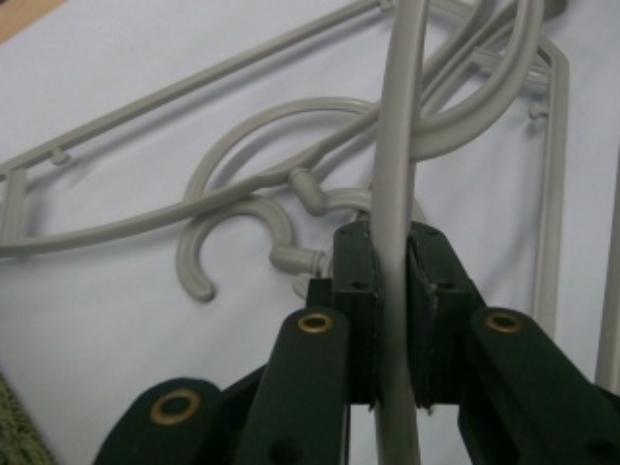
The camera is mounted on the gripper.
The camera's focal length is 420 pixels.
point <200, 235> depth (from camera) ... 0.234 metres.
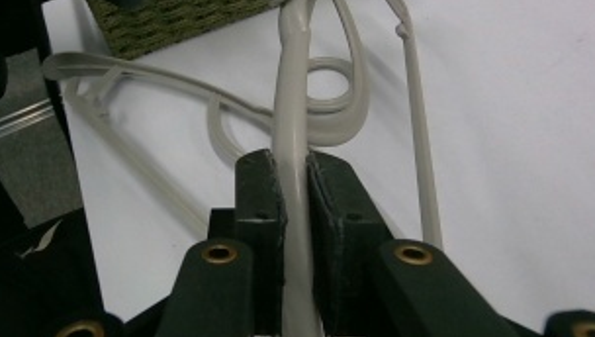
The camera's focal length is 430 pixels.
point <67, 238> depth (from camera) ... 0.412 metres.
